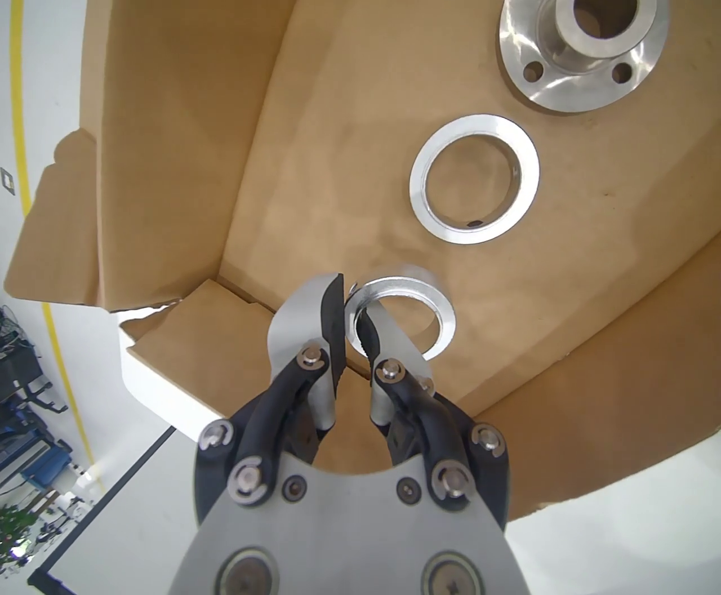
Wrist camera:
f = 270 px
What's the distance to the round flange @ 519,149 from the camera position? -> about 9.6 cm
the round flange @ 519,149, width -> about 4.9 cm
